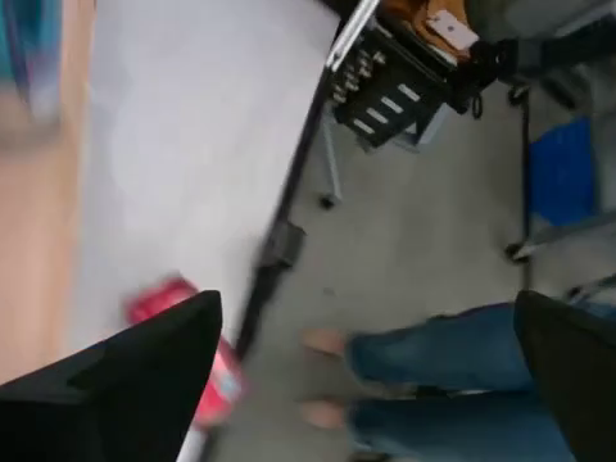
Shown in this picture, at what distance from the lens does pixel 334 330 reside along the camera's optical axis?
57.20 inches

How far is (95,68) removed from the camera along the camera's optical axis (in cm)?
43.4

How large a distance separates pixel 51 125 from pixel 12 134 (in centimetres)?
2.1

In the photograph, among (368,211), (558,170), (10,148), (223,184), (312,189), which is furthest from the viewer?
(558,170)

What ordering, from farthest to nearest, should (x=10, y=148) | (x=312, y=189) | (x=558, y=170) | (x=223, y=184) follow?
(x=558, y=170)
(x=312, y=189)
(x=223, y=184)
(x=10, y=148)

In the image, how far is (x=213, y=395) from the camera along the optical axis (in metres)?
0.333

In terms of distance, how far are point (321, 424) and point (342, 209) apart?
77.2cm

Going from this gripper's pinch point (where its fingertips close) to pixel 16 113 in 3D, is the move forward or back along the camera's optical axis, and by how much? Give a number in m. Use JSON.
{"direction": "forward", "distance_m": 0.140}

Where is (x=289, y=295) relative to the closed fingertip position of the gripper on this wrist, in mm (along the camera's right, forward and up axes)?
(-76, 1292, -198)

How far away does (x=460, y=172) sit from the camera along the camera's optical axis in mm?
2117

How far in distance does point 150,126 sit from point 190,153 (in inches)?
1.88

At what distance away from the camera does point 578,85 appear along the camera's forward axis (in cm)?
276.4

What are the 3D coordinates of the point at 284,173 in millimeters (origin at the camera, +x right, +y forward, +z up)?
(-29, 516, 70)

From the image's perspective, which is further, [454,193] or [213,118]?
[454,193]

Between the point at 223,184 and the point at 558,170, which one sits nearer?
the point at 223,184

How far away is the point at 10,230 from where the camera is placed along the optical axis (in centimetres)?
23.0

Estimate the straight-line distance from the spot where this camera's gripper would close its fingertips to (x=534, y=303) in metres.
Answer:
0.041

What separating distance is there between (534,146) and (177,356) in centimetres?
290.8

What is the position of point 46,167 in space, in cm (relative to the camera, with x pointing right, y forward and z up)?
(-15.2, 24.8, 3.7)

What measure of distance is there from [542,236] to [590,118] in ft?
2.695

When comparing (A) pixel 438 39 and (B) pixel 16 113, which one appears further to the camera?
(A) pixel 438 39

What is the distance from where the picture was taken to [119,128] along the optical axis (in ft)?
1.408

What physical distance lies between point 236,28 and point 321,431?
1.198m

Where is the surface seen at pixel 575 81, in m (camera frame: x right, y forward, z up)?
(1.831, 2.744, 1.024)

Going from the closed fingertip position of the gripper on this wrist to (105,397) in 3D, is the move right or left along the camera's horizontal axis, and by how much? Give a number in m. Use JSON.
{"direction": "left", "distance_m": 0.045}

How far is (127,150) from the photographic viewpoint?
0.426 m

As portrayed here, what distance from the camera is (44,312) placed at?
22.6cm
